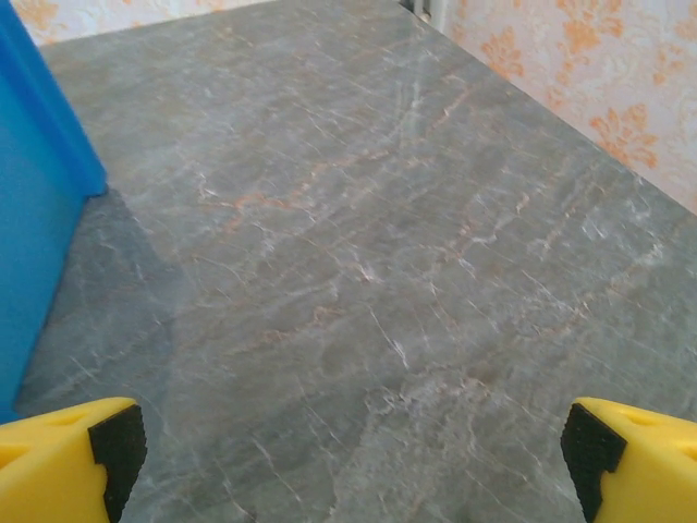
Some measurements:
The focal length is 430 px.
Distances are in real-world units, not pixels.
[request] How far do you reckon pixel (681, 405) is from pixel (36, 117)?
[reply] ~280 mm
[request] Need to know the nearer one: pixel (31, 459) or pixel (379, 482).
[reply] pixel (31, 459)
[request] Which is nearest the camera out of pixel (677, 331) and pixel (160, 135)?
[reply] pixel (677, 331)
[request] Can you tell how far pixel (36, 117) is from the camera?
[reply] ~179 mm
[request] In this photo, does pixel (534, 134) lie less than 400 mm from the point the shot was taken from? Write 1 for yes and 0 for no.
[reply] 1
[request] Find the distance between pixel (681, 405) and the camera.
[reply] ~154 mm
